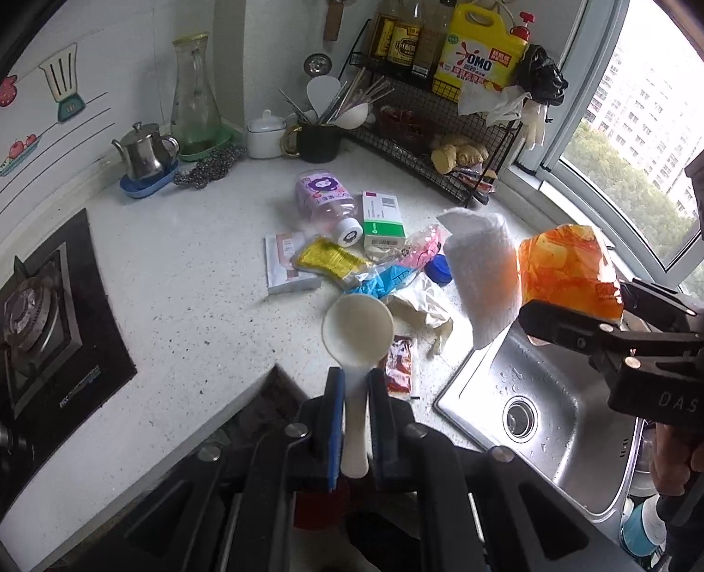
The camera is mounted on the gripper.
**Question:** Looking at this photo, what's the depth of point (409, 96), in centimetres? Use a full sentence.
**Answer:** Point (409, 96) appears at a camera distance of 52.7 centimetres.

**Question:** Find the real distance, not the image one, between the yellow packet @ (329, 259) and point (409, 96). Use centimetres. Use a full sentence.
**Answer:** In the real scene, the yellow packet @ (329, 259) and point (409, 96) are separated by 45.8 centimetres, point to point.

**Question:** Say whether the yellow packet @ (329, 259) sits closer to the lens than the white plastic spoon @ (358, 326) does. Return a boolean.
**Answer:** false

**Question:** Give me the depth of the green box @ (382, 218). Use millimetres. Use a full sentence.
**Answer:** The green box @ (382, 218) lies at roughly 395 millimetres from the camera.

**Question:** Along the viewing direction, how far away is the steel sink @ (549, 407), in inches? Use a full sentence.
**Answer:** The camera is separated from the steel sink @ (549, 407) by 19.1 inches.

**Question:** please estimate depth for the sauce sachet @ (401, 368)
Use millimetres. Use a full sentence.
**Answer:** Relative to the camera, the sauce sachet @ (401, 368) sits at a depth of 298 millimetres.

